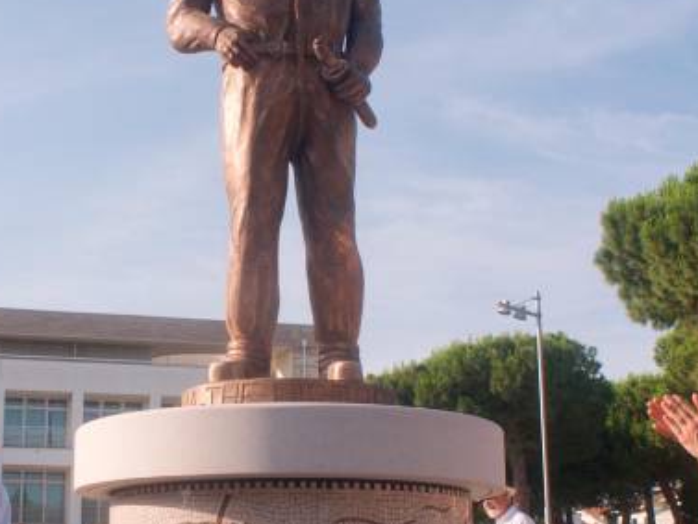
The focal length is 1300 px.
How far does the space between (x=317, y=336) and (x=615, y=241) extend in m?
26.2

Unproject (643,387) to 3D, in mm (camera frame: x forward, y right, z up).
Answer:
(42570, 9331, -4026)

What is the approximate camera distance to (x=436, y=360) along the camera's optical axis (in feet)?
148

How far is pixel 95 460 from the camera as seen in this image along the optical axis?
16.8ft

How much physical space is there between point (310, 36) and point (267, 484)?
2145mm

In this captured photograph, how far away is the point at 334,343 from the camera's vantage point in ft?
18.8

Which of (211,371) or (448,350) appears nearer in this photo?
(211,371)

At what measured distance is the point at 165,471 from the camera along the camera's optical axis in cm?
481

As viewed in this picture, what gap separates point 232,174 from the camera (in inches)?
229

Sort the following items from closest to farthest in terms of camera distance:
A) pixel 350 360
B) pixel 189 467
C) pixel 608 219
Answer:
pixel 189 467 → pixel 350 360 → pixel 608 219

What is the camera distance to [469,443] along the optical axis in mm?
5089

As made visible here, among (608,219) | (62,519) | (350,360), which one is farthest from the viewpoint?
(62,519)

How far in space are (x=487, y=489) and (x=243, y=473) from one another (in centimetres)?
116

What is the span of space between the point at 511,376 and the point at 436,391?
255cm

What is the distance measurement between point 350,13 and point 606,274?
26428 millimetres

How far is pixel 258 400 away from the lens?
5119 mm

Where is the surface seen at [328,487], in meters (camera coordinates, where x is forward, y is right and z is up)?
(4.74, -0.07, -0.82)

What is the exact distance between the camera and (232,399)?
5166 mm

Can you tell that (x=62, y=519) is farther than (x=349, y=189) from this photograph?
Yes

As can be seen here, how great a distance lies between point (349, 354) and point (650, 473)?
134ft

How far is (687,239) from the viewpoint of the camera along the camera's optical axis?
96.2 ft

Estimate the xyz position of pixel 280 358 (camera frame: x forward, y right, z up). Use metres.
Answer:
(36.02, -1.90, -2.67)

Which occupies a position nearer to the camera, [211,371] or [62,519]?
[211,371]
